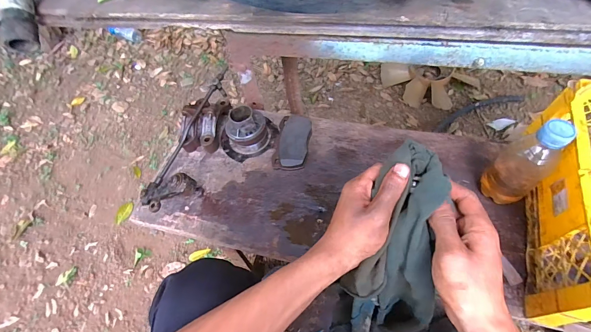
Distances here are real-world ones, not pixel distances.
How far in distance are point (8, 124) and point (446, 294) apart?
154.1 cm

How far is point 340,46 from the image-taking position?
18.63 inches

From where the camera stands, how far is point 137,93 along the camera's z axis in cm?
121.6

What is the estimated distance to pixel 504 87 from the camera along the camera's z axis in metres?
1.09

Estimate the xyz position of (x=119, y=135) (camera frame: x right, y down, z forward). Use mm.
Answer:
(-672, -118, 1127)

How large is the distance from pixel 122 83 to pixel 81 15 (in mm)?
829

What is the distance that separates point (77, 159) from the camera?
3.541 ft

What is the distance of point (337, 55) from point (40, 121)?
4.152 ft

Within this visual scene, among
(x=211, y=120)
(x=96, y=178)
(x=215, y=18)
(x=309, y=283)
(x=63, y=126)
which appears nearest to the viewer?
(x=309, y=283)

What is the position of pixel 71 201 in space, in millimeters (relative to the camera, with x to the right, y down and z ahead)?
(-760, 121, 1002)

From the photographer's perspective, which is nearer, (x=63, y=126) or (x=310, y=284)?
(x=310, y=284)

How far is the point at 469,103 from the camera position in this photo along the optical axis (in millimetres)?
1067

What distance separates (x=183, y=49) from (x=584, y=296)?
1.44 meters

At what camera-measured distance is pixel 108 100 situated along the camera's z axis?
119.7cm

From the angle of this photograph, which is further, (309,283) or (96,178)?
(96,178)

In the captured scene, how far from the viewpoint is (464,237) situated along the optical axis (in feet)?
0.90

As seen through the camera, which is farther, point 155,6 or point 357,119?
point 357,119

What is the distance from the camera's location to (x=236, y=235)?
1.592 ft

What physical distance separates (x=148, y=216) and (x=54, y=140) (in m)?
0.91

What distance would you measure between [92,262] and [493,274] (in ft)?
3.41

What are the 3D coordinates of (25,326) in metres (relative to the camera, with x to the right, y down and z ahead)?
(-0.735, 0.439, 0.805)

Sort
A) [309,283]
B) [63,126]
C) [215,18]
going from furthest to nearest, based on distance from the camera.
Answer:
[63,126], [215,18], [309,283]

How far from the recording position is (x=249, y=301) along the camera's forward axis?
290 mm
